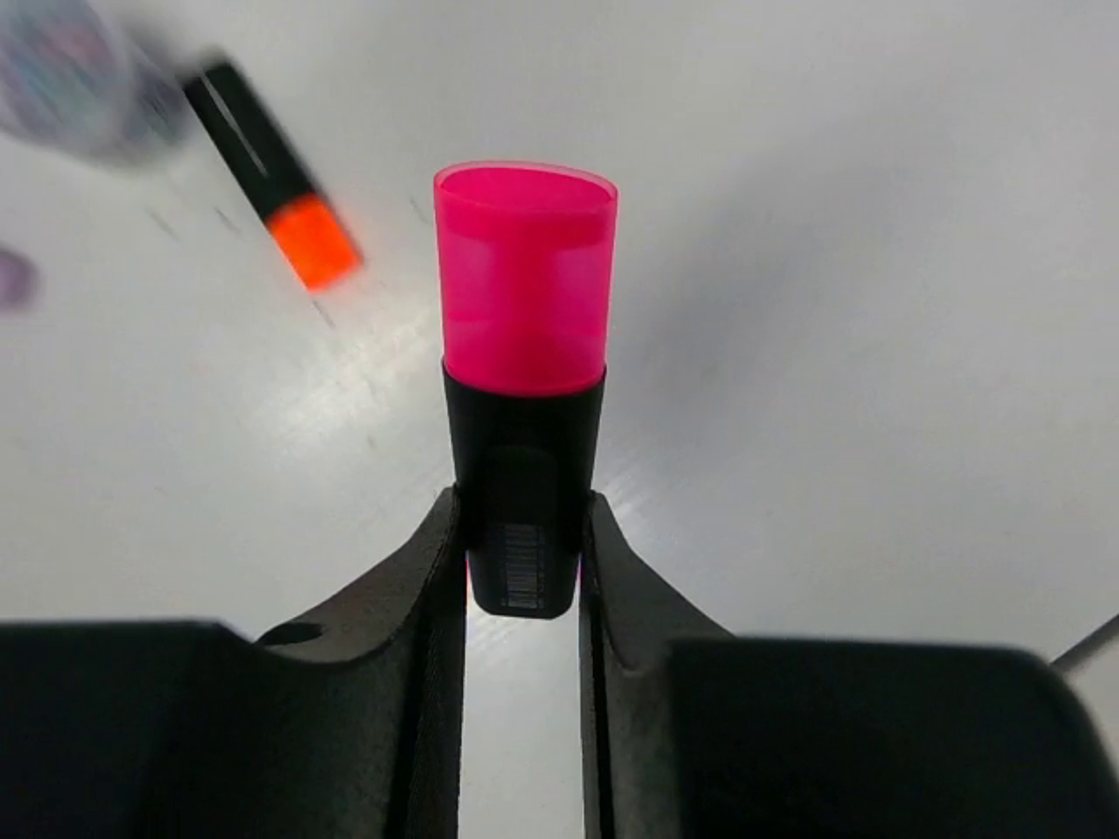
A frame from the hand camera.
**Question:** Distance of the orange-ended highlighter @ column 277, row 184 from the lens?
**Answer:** 29.2 cm

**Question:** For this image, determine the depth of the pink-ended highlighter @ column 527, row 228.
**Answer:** 8.9 cm

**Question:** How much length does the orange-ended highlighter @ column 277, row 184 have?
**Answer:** 10.2 cm

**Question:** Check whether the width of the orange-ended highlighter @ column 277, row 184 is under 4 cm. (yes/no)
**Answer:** Yes

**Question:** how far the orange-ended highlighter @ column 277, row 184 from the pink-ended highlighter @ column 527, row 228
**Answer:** 24.7 cm

